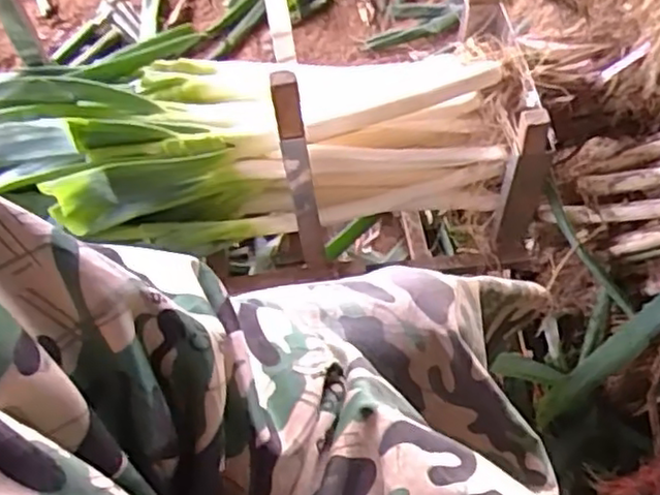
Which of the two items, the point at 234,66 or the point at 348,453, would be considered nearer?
the point at 348,453

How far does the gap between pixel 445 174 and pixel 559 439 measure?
1.180ft

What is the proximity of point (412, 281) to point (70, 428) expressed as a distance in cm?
29.0

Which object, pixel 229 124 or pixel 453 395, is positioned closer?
pixel 453 395

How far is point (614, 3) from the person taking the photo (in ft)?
2.578

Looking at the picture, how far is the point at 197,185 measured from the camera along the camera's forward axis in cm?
79.4

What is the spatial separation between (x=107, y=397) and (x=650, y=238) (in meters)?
0.676

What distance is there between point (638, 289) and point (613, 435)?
0.596 feet

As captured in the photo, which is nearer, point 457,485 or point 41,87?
point 457,485

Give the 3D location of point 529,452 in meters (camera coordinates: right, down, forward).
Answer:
(0.147, 0.151, 0.506)

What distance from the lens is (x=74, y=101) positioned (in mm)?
799

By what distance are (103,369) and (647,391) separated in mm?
712

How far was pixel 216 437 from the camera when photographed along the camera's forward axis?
32.2cm

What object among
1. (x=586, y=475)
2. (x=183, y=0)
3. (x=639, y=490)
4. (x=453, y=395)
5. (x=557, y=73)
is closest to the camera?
(x=453, y=395)

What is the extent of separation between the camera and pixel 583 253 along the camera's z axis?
821mm

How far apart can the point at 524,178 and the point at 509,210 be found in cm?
5.8

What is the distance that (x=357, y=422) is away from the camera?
356 millimetres

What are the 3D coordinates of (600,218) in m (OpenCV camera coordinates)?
(0.312, -0.033, 0.790)

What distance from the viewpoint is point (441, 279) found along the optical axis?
51.5 centimetres

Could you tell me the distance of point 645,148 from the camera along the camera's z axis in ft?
2.609

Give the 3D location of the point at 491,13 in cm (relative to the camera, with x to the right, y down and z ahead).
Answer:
(19.7, -28.5, 85.4)

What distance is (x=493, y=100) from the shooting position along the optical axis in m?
0.777

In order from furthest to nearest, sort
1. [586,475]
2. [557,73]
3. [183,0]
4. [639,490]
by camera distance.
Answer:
[183,0] → [557,73] → [586,475] → [639,490]
